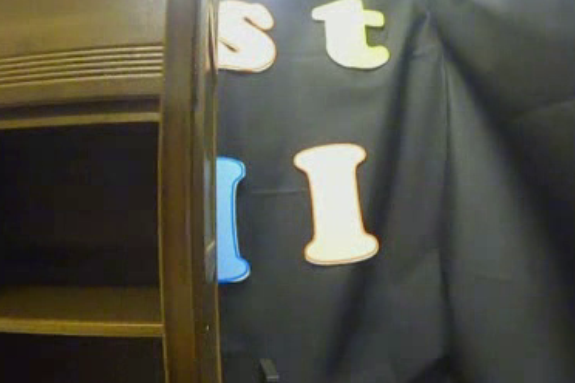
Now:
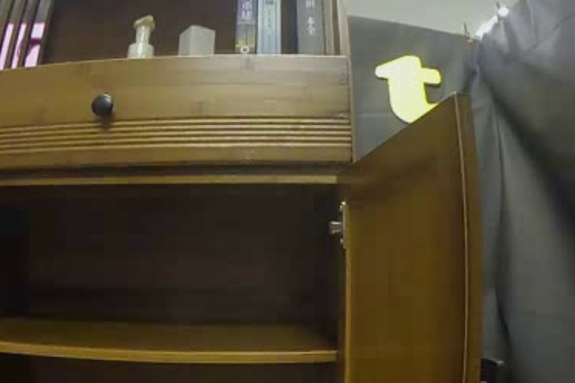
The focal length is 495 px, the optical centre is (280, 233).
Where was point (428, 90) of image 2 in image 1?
[370, 33]
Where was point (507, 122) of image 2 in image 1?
[456, 68]
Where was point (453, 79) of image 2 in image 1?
[399, 22]
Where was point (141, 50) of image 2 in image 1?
out of view
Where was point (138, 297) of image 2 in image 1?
[20, 260]
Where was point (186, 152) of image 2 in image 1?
[5, 93]
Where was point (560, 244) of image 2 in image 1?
[507, 201]
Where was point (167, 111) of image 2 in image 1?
out of view
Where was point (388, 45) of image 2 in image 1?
out of view
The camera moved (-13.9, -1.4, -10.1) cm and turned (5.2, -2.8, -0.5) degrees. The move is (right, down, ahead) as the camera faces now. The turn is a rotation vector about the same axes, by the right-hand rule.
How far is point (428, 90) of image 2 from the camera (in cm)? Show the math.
Same point in image 1: (370, 33)
Lens distortion: too large to triangulate
Estimated depth ≈ 147.8 cm
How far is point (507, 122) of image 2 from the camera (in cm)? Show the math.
Same point in image 1: (456, 68)
Lens distortion: too large to triangulate
Estimated depth ≈ 129.1 cm
